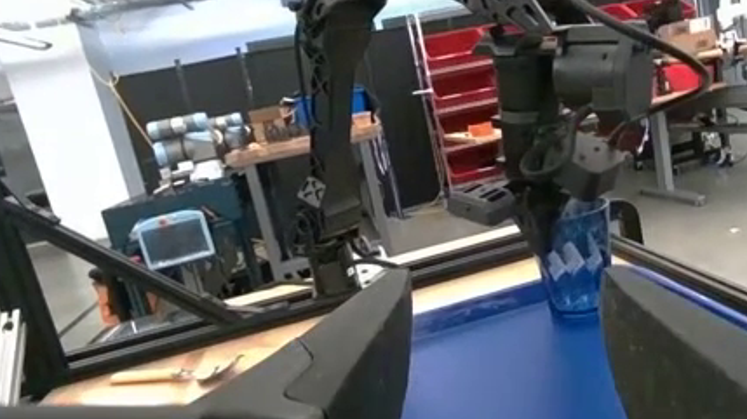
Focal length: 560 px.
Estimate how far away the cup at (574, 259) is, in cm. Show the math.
True size ≈ 6.9 cm
Opposite edges: (542, 259), (610, 259)
Size in pixels = 610 - 542 = 68 px
Distance from the camera = focal length * true size / size in pixels = 560 * 6.9 / 68 = 56.8 cm
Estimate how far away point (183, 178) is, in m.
2.480
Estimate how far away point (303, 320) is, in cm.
72.2
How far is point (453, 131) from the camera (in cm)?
395.7
